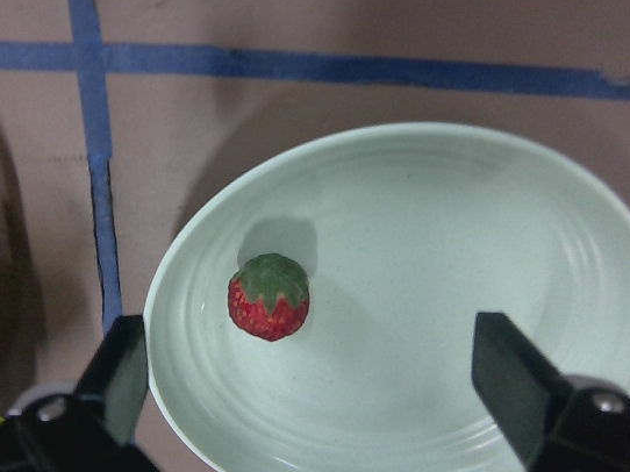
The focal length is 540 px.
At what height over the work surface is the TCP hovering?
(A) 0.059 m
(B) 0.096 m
A
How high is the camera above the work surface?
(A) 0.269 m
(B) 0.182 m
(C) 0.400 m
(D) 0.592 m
B
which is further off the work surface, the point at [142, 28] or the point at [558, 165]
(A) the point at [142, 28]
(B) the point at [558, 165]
B
